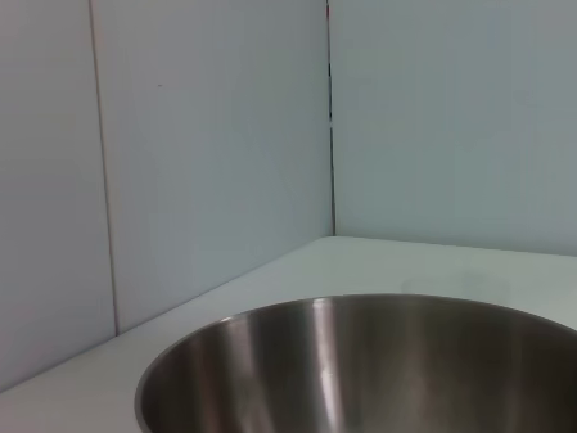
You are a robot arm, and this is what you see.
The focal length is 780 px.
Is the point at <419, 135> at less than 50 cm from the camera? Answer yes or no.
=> no
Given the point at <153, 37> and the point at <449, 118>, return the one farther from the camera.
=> The point at <449, 118>.
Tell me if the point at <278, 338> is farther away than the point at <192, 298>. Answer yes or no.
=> no
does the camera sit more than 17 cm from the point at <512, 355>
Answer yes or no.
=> yes
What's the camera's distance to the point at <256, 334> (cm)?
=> Somewhere near 43.3 cm.
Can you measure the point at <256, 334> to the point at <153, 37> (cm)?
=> Around 34.4 cm.
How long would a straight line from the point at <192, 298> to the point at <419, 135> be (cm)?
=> The distance is about 34.4 cm.
